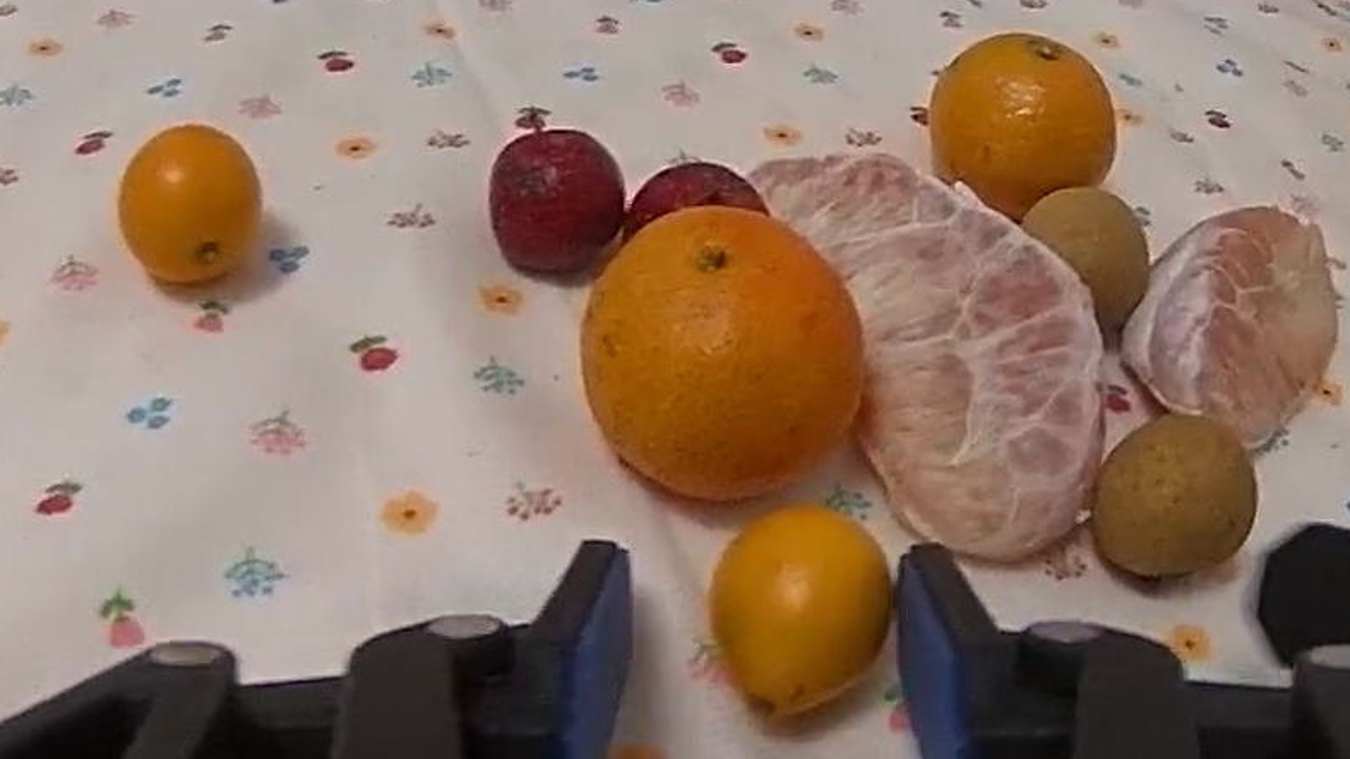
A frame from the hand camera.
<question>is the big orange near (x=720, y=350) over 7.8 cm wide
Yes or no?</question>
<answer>No.</answer>
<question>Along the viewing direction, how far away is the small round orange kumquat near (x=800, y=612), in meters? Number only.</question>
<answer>0.157</answer>
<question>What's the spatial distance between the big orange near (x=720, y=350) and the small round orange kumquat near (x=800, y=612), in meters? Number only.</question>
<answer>0.039</answer>
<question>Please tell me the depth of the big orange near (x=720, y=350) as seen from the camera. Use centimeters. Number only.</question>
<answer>17.6</answer>
